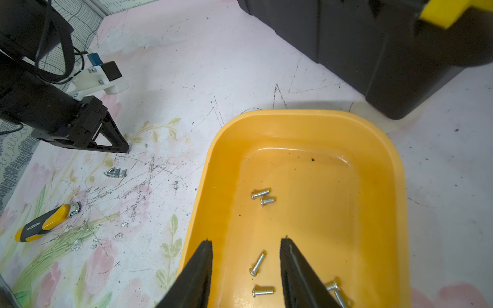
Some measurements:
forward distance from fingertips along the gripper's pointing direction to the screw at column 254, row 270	5.2 cm
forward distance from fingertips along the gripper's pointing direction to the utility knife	17.8 cm
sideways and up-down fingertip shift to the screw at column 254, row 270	Right 1.1 cm / down 10.5 cm
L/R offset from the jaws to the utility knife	Left 37.3 cm
